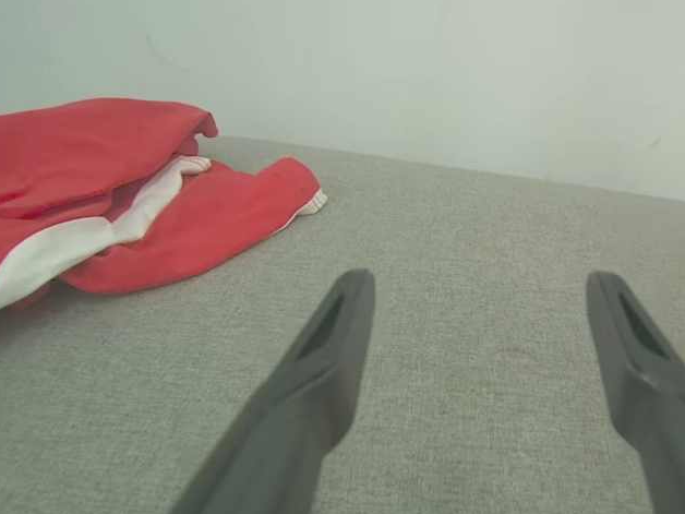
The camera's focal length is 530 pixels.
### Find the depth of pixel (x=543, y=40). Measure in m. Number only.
0.55

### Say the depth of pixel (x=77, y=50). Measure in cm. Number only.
66

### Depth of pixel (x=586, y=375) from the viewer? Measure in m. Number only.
0.23

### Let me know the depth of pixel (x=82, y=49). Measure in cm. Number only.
65

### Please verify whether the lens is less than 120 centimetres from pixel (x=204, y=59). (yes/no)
yes

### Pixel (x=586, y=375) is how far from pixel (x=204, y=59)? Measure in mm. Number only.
556

